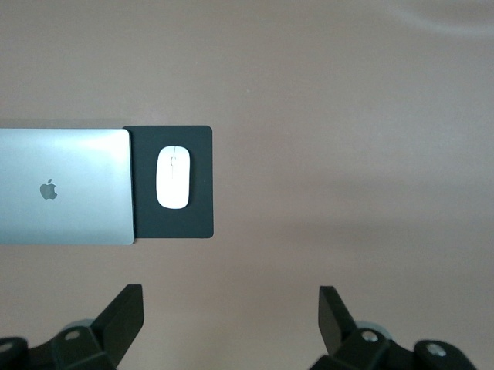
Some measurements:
With respect to the laptop at pixel (65, 180), what is the relative position of the mouse at pixel (174, 158) along the camera's left/right, up/down and forward/back axes?
Answer:
7.8 inches to the right, then 1.6 inches up, then 0.2 inches back
Based on the image, is the mouse at pixel (174, 158) more than 3.4 inches across? Write 1 for yes and 0 for no.
Answer:
0
